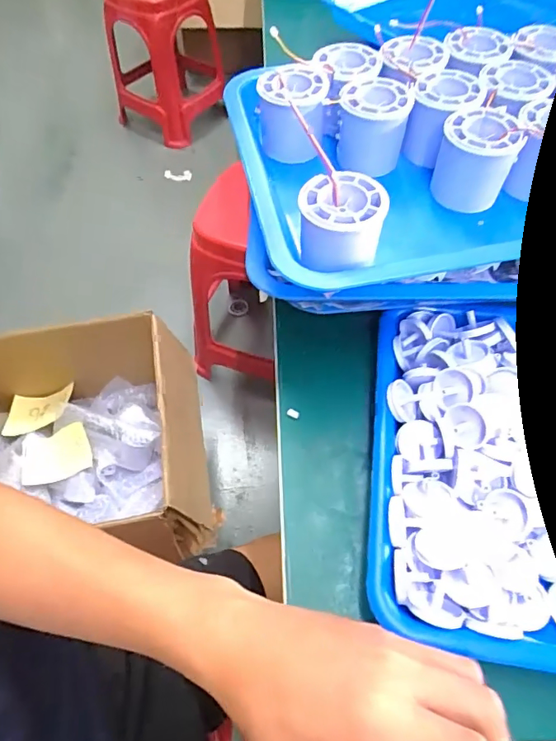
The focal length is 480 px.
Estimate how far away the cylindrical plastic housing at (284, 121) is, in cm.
39.8
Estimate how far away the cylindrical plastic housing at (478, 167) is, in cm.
36.2
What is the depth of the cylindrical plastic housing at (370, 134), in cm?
39.2
